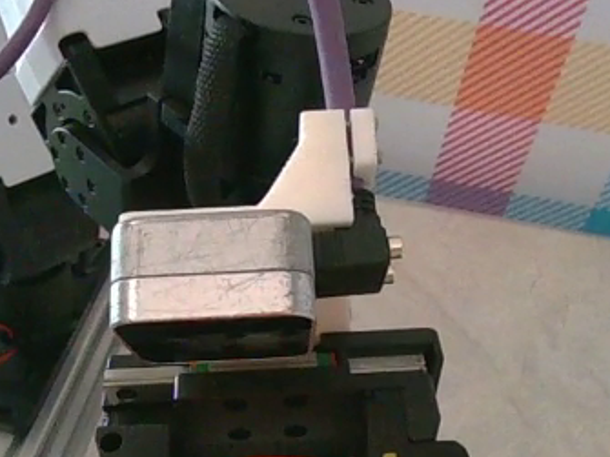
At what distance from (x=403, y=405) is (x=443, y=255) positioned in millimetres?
490

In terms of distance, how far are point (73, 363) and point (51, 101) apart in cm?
27.0

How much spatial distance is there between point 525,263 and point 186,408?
0.54 meters

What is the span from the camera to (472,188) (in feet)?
2.60

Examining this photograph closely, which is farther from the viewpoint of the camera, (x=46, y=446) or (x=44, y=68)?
(x=46, y=446)

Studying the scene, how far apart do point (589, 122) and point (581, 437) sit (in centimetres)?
33.5

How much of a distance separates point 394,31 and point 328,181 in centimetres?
56.9

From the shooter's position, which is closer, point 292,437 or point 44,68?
point 292,437

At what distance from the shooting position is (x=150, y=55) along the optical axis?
0.30 meters

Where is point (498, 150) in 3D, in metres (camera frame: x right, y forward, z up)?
(0.199, 0.760, 0.080)

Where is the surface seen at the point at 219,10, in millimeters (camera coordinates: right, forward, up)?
(-25, 210, 63)

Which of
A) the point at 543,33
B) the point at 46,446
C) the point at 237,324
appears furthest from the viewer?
the point at 543,33

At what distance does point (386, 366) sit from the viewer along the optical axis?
202mm

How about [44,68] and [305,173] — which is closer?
[305,173]

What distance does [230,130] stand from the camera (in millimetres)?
222

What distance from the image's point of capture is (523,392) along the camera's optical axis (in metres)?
0.55

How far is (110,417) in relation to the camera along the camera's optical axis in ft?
0.63

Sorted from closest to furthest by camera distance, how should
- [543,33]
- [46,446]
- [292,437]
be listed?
[292,437], [46,446], [543,33]

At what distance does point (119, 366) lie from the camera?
0.661ft

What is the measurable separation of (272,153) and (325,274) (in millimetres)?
80

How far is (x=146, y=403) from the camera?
0.638 ft

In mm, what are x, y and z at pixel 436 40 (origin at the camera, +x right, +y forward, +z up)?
(122, 695, 176)

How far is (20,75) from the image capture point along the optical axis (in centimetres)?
30.2
